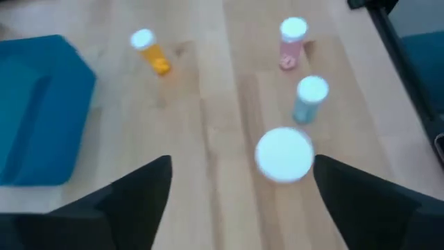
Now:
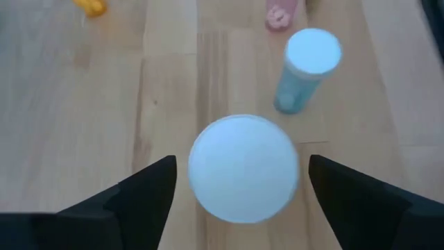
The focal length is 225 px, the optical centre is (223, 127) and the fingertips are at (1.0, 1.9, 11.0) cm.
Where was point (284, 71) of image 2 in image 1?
[297, 99]
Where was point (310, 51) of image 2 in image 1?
[311, 89]
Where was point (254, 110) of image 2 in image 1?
[281, 123]
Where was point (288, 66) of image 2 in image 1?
[299, 97]
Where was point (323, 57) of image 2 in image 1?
[318, 91]
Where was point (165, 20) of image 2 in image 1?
[211, 71]
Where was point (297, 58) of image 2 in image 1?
[304, 93]
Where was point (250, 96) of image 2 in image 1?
[276, 115]
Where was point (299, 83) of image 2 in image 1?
[307, 106]
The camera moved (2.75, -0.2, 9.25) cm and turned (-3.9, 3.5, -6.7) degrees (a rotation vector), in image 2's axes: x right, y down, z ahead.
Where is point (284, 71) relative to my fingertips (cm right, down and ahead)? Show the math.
Match in image 1: (297, 99)
Lens distortion: small
Without the rotation = (297, 99) rotated by (3.9, -3.5, 6.7) degrees = (286, 92)
Parallax in y = 92 − 71 = 21 px
Pixels from centre = 92 − 127 = -35 px
Depth = (focal length × move down − pixels from centre × move ahead) ÷ parallax = (225 × (-0.2) − (-35) × 9.25) ÷ 21 = (-45 − (-323.75)) ÷ 21 = 278.75 ÷ 21 = 13.3 cm
Right of the camera = (x − centre x) × depth ÷ focal length = (284 − 223) × 13.3 ÷ 225 = 3.6 cm
Down from the camera = (y − centre y) × depth ÷ focal length = (71 − 127) × 13.3 ÷ 225 = -3.3 cm
Offset = (right, down, depth) − fingertips = (3.6, -3.3, 13.3) − (1.0, 1.9, 11.0) = (2.6, -5.2, 2.3) cm
Would closing now pinch that exact spot? no
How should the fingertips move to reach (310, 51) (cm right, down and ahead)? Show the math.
Match in image 1: (311, 89)
Lens distortion: small
Without the rotation = (311, 89) rotated by (3.9, -3.5, 6.7) degrees = (301, 84)
Parallax in y = 84 − 51 = 33 px
Pixels from centre = 84 − 127 = -43 px
Depth = (focal length × move down − pixels from centre × move ahead) ÷ parallax = (225 × (-0.2) − (-43) × 9.25) ÷ 33 = (-45 − (-397.75)) ÷ 33 = 352.75 ÷ 33 = 10.7 cm
Right of the camera = (x − centre x) × depth ÷ focal length = (310 − 223) × 10.7 ÷ 225 = 4.1 cm
Down from the camera = (y − centre y) × depth ÷ focal length = (51 − 127) × 10.7 ÷ 225 = -3.6 cm
Offset = (right, down, depth) − fingertips = (4.1, -3.6, 10.7) − (1.0, 1.9, 11.0) = (3.1, -5.5, -0.3) cm
Would closing now pinch that exact spot? no
